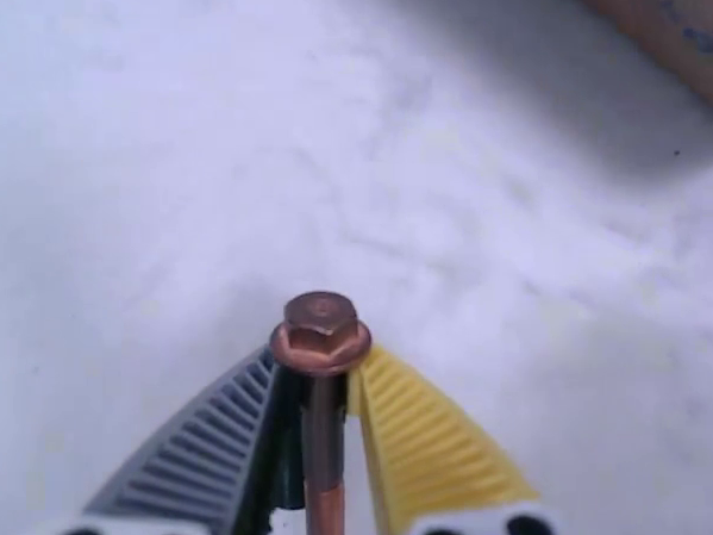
Depth ordering question: pixel (592, 403) in front of the copper bolt at pixel (320, 333) relative to the camera? Write 1 for yes and 0 for no.
Answer:
0
From the copper bolt at pixel (320, 333), how far is pixel (645, 486), in cm?
Answer:
10.9
Could you tell me how far apart pixel (446, 441) and pixel (371, 380) really are, in cm?
Answer:
2.0
